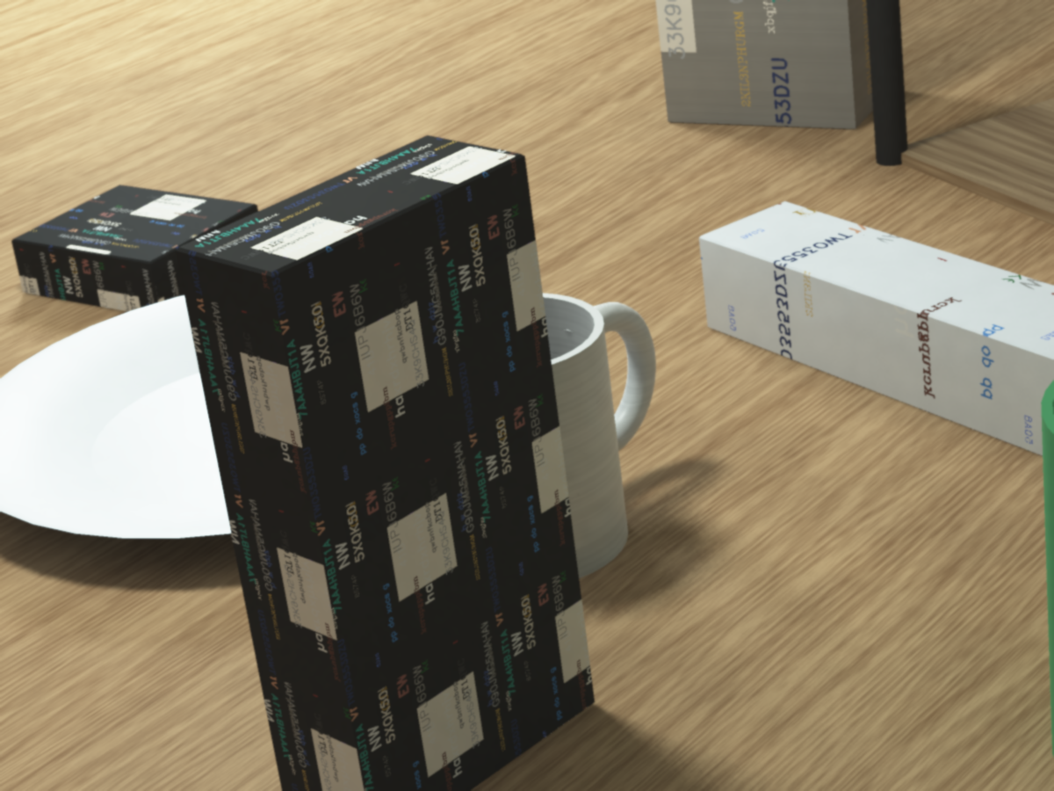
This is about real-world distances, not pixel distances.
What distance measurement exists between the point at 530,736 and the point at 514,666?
0.03 m

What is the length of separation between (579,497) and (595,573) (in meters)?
0.03

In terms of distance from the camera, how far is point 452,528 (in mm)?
655

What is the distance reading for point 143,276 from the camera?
3.389ft

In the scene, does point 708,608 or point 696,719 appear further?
point 708,608

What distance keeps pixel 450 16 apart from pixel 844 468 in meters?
0.65

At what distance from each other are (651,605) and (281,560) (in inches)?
6.76

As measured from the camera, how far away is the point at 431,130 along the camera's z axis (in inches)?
48.27

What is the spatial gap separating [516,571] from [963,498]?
0.651ft

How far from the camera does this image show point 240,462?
629 mm

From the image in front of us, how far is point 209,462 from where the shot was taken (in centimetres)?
89.3

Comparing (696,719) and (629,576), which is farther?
(629,576)

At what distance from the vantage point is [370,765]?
25.61 inches

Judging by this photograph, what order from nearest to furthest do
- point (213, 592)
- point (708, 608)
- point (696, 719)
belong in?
1. point (696, 719)
2. point (708, 608)
3. point (213, 592)

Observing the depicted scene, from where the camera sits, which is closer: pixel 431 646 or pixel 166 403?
pixel 431 646

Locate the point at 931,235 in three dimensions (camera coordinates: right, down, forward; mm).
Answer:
(173, -68, 1018)

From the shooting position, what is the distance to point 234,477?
63.4 centimetres

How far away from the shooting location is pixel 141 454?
0.91m

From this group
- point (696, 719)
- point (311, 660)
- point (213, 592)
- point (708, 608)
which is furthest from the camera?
point (213, 592)

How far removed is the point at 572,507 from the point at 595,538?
0.055 ft

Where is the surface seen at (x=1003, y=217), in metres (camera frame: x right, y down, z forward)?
(0.206, -0.077, 1.027)

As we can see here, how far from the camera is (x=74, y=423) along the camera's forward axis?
3.055ft

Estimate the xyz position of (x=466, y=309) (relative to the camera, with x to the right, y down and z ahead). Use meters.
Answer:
(-0.016, -0.023, 0.640)
